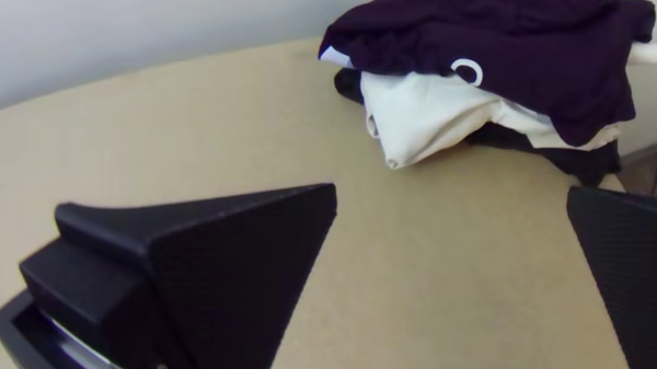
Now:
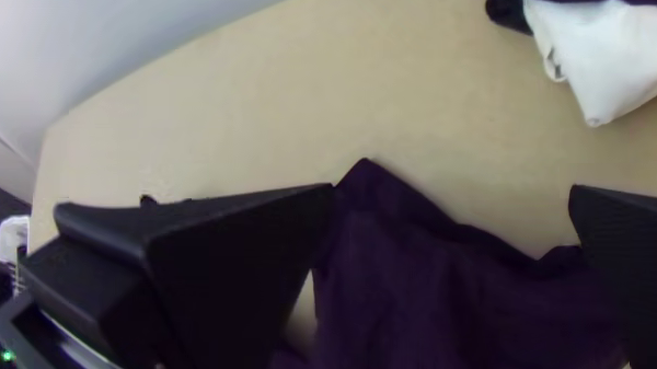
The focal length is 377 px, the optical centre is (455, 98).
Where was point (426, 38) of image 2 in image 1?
[289, 101]
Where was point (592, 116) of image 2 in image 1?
[390, 159]
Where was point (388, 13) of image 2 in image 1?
[266, 80]
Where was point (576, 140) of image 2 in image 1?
[385, 183]
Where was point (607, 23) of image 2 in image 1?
[403, 87]
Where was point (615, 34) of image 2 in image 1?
[408, 95]
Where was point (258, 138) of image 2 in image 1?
[153, 158]
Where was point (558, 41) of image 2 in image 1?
[372, 103]
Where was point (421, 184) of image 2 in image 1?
hidden
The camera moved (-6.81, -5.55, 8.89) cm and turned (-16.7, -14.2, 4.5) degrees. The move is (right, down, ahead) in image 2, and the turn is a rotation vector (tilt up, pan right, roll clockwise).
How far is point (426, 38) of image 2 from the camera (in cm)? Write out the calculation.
Match in image 1: (289, 101)
Lens distortion: too large to triangulate
Depth by eye ≈ 35.4 cm
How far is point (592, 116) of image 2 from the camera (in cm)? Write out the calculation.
Match in image 1: (390, 159)
Lens distortion: too large to triangulate
Depth by eye ≈ 24.6 cm
